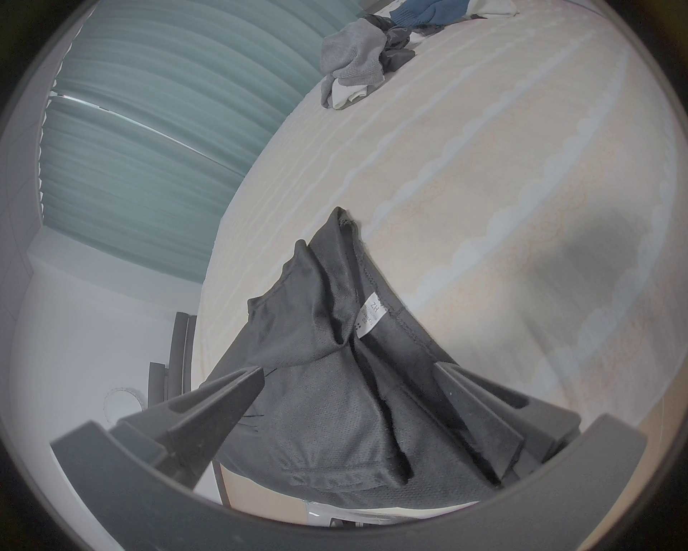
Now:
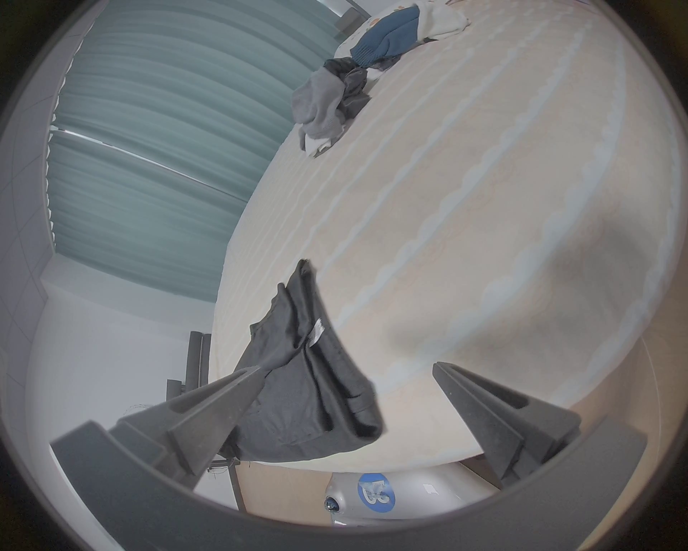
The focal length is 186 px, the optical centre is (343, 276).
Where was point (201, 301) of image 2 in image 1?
[187, 280]
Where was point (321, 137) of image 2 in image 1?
[356, 83]
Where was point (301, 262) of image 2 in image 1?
[338, 209]
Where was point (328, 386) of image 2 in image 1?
[412, 410]
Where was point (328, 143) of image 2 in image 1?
[363, 92]
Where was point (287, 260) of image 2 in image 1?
[304, 218]
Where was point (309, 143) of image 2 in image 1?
[338, 91]
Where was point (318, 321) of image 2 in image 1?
[373, 297]
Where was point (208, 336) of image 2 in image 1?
[193, 318]
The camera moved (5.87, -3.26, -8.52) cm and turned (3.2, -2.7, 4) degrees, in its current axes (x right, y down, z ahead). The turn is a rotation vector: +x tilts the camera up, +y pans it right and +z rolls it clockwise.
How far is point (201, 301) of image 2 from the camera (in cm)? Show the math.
In image 1: (187, 280)
Lens distortion: too large to triangulate
Depth ≈ 216.9 cm
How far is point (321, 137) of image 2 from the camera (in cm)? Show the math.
In image 1: (356, 83)
Lens distortion: too large to triangulate
Depth ≈ 33.2 cm
